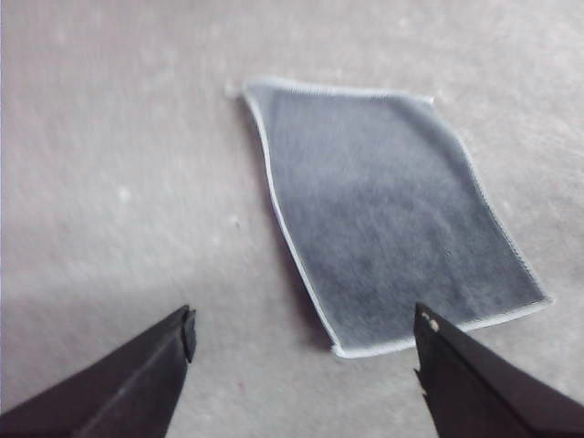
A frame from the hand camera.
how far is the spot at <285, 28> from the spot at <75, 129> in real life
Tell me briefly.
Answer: About 24.5 centimetres apart.
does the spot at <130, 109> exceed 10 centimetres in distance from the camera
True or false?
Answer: true
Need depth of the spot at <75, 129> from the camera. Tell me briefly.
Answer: 30.2 centimetres.
